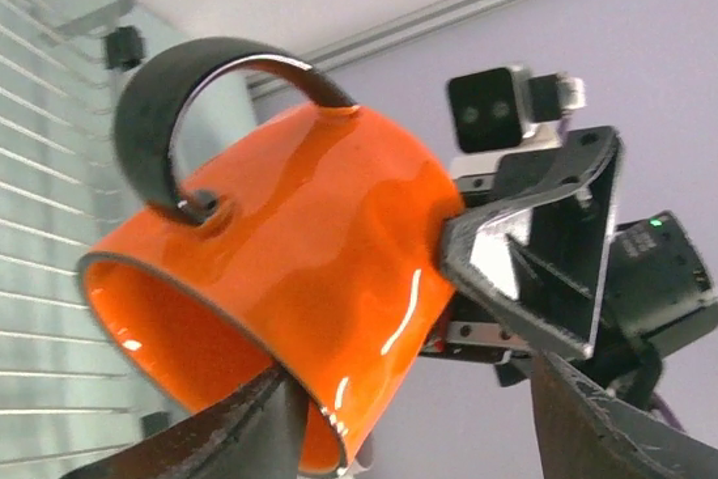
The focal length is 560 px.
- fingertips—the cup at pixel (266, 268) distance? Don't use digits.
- five centimetres
